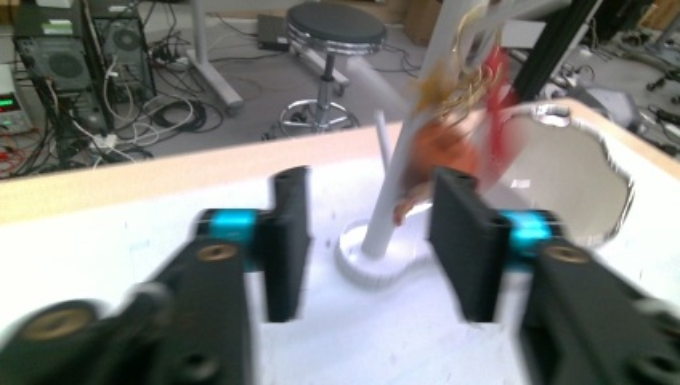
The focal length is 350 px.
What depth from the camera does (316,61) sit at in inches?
74.53

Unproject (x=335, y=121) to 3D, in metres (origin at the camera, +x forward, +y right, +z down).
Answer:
(1.412, -0.011, -0.286)

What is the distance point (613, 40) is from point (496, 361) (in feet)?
15.53

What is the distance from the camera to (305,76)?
6.144 ft

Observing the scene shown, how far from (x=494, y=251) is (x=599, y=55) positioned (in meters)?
4.38

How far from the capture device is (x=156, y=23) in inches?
76.03

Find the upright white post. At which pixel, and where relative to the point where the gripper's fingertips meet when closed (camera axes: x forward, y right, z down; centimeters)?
[396,170], offset (9.5, 2.4, -1.9)

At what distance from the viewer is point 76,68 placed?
3.537ft

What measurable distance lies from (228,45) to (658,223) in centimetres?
204.0

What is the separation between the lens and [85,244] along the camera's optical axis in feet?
0.82

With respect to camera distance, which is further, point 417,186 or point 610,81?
point 610,81

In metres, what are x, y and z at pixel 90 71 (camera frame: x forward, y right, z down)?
(1.113, -0.802, -0.388)

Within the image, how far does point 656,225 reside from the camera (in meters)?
0.41

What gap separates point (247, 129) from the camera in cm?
142.7

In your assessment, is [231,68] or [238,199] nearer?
[238,199]

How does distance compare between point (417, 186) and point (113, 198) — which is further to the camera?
point (113, 198)

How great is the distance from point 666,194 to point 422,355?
1.512 ft

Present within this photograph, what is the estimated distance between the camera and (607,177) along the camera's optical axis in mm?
291
